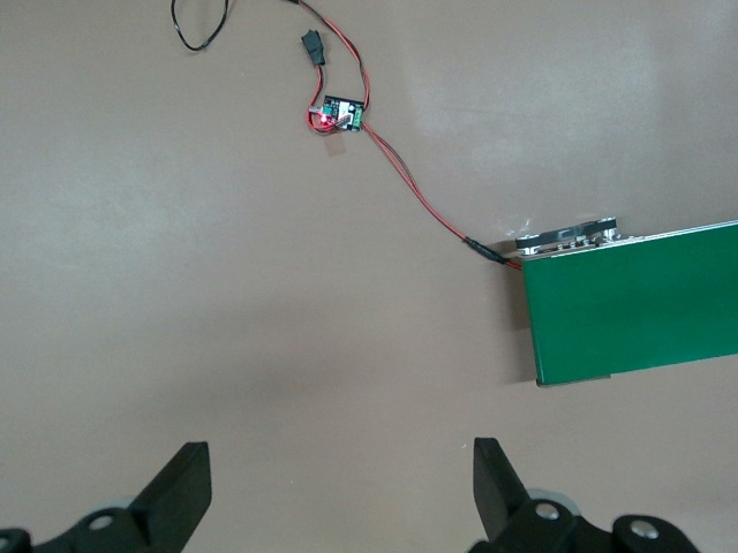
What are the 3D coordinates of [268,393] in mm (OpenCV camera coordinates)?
(-144, 154, 614)

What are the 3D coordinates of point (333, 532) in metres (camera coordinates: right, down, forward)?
(-0.056, 0.364, 0.643)

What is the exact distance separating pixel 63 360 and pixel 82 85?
0.369 m

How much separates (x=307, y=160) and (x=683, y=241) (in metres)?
0.441

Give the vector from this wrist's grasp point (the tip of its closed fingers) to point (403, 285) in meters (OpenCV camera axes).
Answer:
(0.050, -0.058, 0.416)

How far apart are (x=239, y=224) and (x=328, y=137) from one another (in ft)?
0.521

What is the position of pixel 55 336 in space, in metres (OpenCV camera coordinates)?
(-0.441, 0.077, 0.616)

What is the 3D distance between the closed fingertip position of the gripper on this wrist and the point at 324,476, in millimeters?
515

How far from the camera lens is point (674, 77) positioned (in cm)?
52.0

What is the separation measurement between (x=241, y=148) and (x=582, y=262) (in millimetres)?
430

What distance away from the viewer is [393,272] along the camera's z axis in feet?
1.896

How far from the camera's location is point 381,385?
0.604 metres

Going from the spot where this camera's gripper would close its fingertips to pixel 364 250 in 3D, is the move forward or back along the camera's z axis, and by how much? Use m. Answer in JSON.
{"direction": "forward", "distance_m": 0.411}

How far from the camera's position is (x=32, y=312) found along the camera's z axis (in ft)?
2.008

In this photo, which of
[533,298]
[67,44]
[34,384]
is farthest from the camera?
[34,384]

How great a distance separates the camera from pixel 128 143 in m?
0.567

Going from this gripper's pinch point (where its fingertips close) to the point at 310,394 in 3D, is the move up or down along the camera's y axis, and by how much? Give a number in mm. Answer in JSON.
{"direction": "down", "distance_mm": 92}

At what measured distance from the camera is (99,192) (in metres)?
0.580

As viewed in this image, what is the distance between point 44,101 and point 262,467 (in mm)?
562

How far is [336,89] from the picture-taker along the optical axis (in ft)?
1.783

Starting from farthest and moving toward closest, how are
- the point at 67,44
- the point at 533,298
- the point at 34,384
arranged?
the point at 34,384 → the point at 67,44 → the point at 533,298

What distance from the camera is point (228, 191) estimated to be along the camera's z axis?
1.874 feet

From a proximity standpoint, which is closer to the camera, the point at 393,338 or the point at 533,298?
the point at 533,298

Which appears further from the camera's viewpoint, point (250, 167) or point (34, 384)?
point (34, 384)

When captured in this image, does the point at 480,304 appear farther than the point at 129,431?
No

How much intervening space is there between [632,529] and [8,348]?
77.6 cm

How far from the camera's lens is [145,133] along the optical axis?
564 millimetres
